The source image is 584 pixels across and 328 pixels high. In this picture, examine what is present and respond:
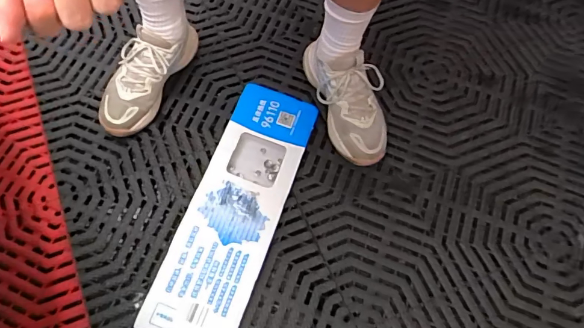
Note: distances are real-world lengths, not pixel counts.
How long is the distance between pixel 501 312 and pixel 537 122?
37.3 centimetres

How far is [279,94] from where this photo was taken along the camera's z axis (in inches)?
30.85

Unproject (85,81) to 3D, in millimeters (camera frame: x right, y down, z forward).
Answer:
(-411, -164, 769)

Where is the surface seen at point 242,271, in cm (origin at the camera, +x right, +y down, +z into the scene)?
(-7.9, 16.9, 63.9)

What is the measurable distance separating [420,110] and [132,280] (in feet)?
2.037

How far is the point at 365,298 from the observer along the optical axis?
684 millimetres

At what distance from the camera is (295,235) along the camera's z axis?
2.321 ft

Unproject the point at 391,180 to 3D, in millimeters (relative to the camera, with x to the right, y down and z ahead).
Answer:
(175, 31, 767)

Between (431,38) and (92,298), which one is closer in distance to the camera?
(92,298)

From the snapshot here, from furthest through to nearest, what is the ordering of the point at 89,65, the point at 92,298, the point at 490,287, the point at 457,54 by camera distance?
the point at 457,54
the point at 89,65
the point at 490,287
the point at 92,298

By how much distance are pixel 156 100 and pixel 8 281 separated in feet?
1.294

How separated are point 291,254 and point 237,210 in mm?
118

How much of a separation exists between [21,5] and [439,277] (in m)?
0.685

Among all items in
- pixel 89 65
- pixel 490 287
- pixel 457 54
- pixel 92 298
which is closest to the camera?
pixel 92 298

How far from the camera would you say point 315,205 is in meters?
0.742

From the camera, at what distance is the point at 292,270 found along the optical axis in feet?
2.254

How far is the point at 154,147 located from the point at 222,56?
0.808 feet

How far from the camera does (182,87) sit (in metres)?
0.796

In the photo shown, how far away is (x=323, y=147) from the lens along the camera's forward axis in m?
0.787

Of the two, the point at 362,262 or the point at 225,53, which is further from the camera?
the point at 225,53

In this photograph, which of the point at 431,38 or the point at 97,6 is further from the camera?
the point at 431,38

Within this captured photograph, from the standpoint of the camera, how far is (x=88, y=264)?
2.100ft

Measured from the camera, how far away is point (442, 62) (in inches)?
34.89
